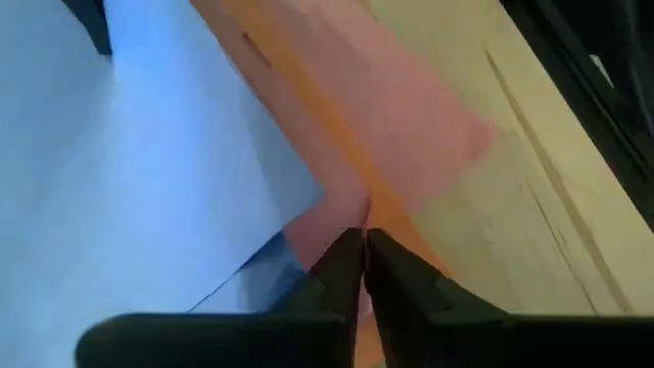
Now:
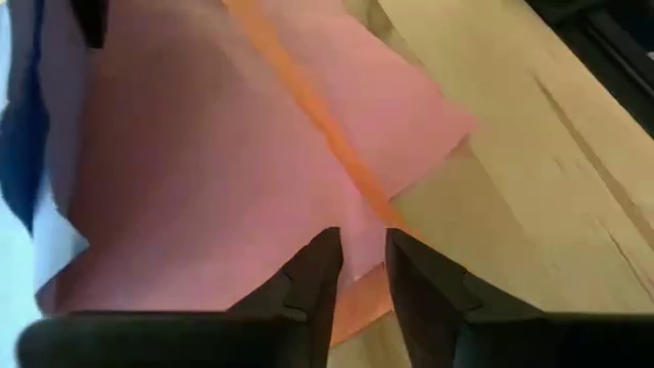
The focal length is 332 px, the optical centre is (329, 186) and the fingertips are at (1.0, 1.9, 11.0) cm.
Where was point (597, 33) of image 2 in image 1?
[542, 17]
